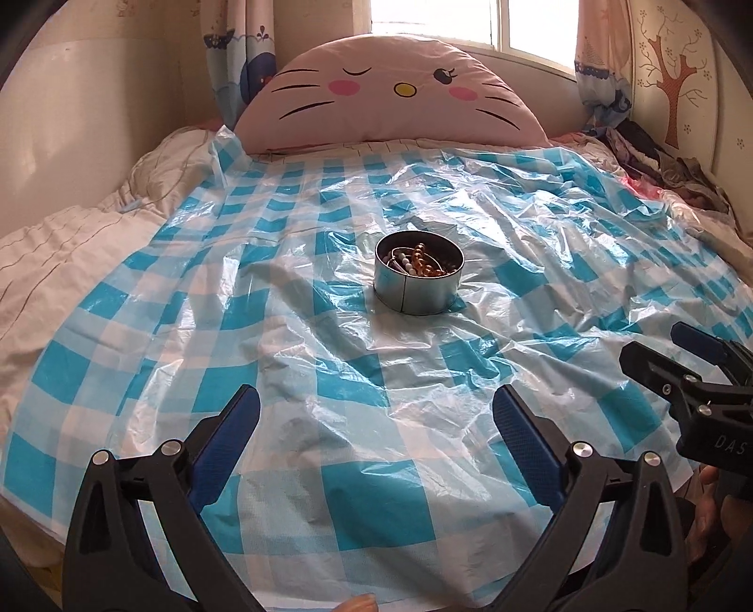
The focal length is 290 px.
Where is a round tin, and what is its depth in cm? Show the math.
Position in the image: (406, 294)
Edges: (375, 271), (460, 274)
Apparent size = sqrt((460 - 375)^2 + (274 - 271)^2) = 85 px
Physical size ≈ 8.9 cm
Distance = focal length * physical size / apparent size = 290 * 8.9 / 85 = 30.4 cm
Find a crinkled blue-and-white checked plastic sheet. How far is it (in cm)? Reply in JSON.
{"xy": [377, 477], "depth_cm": 14.3}
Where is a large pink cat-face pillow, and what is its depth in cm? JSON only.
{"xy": [370, 88], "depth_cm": 73.9}
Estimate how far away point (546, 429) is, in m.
0.075
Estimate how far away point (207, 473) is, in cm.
6.3
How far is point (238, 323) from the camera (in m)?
0.290
